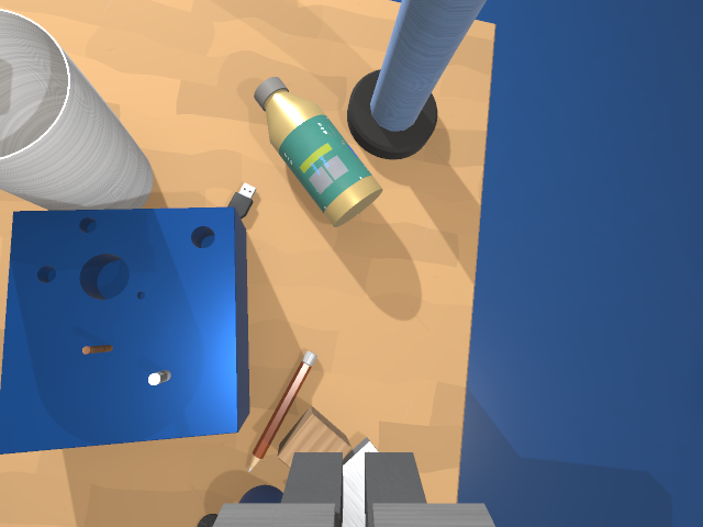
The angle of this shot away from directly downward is 12 deg.
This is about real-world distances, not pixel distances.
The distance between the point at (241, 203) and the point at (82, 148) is 13.9 cm.
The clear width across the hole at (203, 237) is 1.7 cm.
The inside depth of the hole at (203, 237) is 3.1 cm.
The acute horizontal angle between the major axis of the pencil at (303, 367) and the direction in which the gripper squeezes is 62 deg.
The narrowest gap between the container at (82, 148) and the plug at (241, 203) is 7.1 cm.
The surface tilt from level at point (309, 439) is 0 deg.
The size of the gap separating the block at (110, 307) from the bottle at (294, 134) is 6.3 cm.
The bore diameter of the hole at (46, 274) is 1.2 cm.
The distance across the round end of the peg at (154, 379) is 0.8 cm.
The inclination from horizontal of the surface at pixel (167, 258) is 0 deg.
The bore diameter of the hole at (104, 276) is 3.3 cm.
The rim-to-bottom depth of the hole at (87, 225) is 1.1 cm.
